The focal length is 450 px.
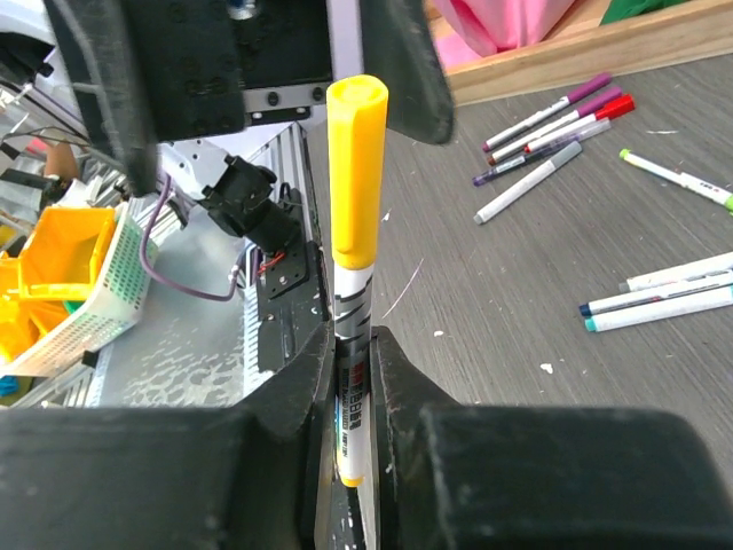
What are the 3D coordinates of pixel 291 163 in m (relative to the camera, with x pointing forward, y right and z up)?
(0.778, -0.119, 0.202)

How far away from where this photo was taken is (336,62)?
0.198m

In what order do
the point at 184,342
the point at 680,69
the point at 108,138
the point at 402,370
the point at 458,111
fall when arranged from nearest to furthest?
1. the point at 402,370
2. the point at 108,138
3. the point at 680,69
4. the point at 458,111
5. the point at 184,342

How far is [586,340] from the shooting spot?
346 mm

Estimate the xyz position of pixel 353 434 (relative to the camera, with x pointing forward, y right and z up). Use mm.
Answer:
(146, -2, -50)

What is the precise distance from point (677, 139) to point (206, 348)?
0.597 meters

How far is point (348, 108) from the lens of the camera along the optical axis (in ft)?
0.282

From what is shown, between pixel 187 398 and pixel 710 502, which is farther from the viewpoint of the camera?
pixel 187 398

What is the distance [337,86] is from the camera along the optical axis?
0.088m

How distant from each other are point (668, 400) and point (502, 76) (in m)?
0.392

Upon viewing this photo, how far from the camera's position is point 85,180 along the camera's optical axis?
1.424 meters

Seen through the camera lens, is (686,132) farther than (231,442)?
Yes

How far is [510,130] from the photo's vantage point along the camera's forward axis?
0.500 metres

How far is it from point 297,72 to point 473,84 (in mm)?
418

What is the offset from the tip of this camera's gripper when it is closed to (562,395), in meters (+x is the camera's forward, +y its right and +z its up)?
(0.187, 0.154, -0.069)

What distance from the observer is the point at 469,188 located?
50.5cm

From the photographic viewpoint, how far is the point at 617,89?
0.440 m

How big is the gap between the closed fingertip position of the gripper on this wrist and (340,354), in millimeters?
22

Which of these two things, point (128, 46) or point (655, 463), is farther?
point (128, 46)

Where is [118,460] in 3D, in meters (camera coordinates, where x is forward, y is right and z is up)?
(0.032, -0.017, -0.013)

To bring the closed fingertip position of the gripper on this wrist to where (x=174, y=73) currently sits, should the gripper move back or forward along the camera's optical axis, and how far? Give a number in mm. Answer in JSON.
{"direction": "forward", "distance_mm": 20}

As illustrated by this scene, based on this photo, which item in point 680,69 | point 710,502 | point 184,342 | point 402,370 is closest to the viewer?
point 710,502

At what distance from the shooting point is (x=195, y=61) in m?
0.170

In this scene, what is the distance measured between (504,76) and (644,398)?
1.265 feet

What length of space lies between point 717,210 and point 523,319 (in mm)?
165

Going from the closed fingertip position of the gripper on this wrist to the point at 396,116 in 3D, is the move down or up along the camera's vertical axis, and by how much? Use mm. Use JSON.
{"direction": "up", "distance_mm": 76}

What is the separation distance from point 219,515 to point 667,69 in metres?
0.549
